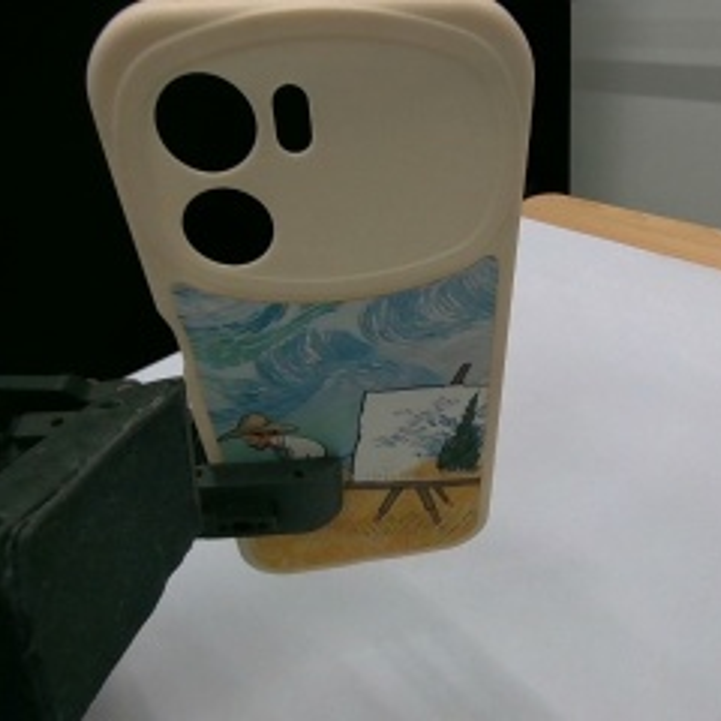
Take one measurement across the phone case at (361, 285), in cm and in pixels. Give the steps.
Actual size ≈ 7.7 cm
Edges: (151, 285), (509, 285)
Apparent size = 509 − 151 = 358 px
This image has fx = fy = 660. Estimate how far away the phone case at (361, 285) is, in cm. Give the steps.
Distance from the camera = focal length × actual size ÷ apparent size = 660 × 7.7 ÷ 358 = 14.2 cm
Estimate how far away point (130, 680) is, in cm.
26.3
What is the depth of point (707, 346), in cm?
38.8
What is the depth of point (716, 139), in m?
1.494
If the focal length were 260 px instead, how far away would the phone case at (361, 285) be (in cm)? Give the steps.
Distance from the camera = focal length × actual size ÷ apparent size = 260 × 7.7 ÷ 358 = 5.6 cm
